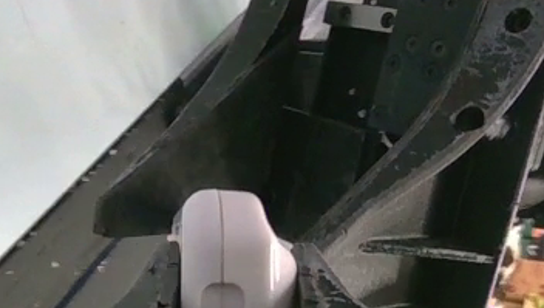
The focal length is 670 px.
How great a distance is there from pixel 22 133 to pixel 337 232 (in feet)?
0.959

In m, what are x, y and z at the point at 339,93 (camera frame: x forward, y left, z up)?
(0.257, -0.025, 0.023)

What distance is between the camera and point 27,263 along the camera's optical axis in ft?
1.361

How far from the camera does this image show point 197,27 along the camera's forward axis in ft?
1.845

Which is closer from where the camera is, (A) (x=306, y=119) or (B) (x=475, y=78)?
(B) (x=475, y=78)

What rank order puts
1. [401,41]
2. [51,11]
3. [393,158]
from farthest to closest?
1. [51,11]
2. [401,41]
3. [393,158]

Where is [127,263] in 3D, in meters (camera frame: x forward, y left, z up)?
(0.501, 0.110, -0.084)

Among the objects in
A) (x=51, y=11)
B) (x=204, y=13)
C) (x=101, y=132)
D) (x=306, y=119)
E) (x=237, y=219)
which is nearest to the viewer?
(x=237, y=219)

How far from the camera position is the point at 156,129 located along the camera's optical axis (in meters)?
0.523

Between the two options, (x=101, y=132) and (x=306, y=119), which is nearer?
(x=306, y=119)

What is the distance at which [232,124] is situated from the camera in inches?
9.51

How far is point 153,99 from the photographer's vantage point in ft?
1.701

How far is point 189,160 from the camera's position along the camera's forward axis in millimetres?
230

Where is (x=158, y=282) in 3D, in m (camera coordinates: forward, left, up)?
(0.116, 0.020, -0.023)

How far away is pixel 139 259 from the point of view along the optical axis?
51.3cm

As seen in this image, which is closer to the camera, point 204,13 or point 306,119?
point 306,119

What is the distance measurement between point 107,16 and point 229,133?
0.850 feet

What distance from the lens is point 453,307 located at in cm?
20.3

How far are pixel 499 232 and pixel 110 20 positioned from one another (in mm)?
347

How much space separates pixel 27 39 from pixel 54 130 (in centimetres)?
6.1

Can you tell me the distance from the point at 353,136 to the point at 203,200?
13.6cm

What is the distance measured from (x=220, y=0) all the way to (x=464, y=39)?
40.3 centimetres

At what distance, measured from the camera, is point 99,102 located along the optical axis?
0.464 metres
